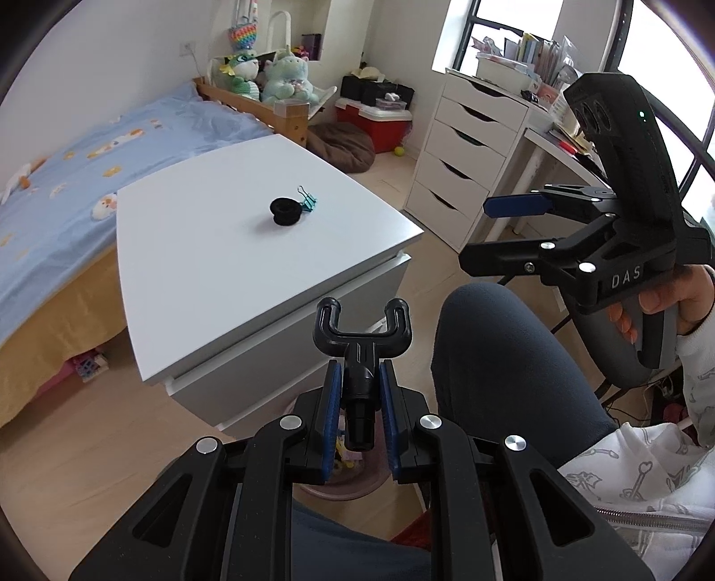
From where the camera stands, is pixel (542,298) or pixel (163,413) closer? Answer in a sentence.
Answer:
Between pixel (163,413) and pixel (542,298), the nearer to the camera turns out to be pixel (163,413).
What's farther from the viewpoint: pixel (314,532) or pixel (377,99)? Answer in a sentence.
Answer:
Between pixel (377,99) and pixel (314,532), the one that lies farther from the camera is pixel (377,99).
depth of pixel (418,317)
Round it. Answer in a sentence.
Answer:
Measured from the camera, pixel (418,317) is 87 centimeters away.
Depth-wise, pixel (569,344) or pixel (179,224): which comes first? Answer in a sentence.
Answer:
Pixel (569,344) and pixel (179,224) differ in depth, and the closer of them is pixel (179,224).
